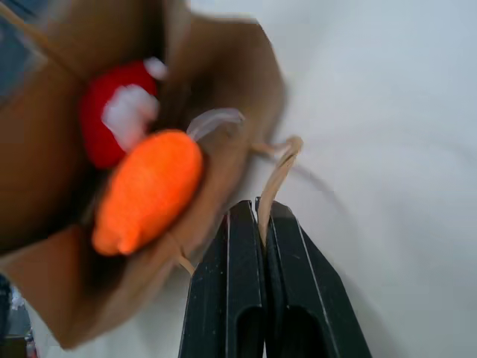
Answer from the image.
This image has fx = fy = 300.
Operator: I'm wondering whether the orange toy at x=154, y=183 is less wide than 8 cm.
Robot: Yes
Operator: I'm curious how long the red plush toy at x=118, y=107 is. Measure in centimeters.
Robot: Approximately 7.8 cm
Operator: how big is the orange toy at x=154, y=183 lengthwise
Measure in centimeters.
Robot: Approximately 9.0 cm
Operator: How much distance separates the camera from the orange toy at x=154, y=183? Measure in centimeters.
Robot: Approximately 17.4 cm
